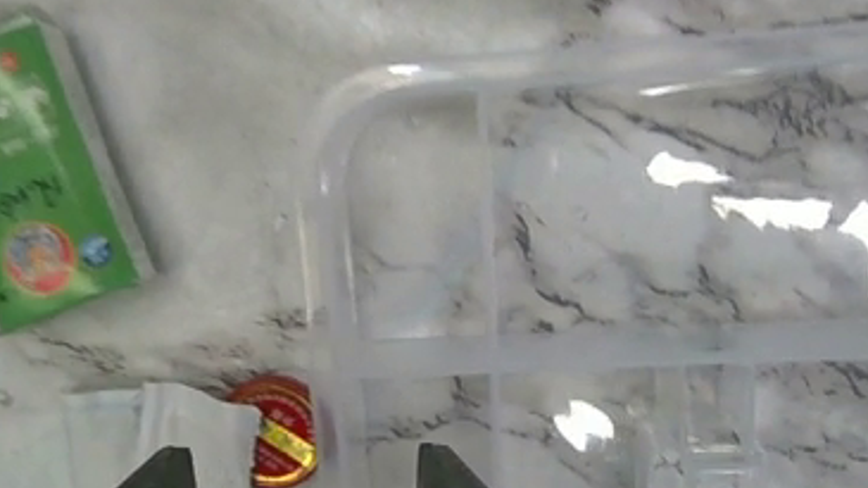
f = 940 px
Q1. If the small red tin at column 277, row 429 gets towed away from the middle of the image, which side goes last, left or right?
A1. right

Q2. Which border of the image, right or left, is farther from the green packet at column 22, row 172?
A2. right

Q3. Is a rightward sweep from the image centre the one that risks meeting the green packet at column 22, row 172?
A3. no

